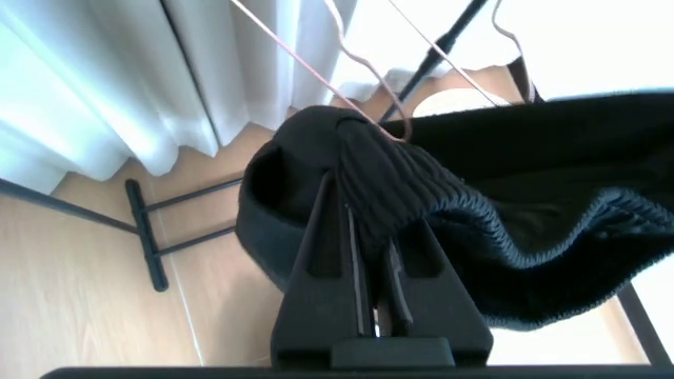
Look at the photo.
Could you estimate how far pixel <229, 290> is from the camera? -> It's roughly 121.7 centimetres from the lens.
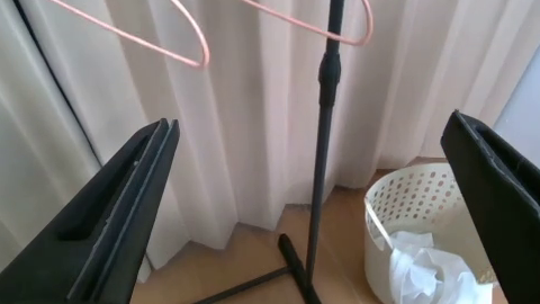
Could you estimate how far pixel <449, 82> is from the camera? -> It's roughly 117.9 centimetres from the lens.
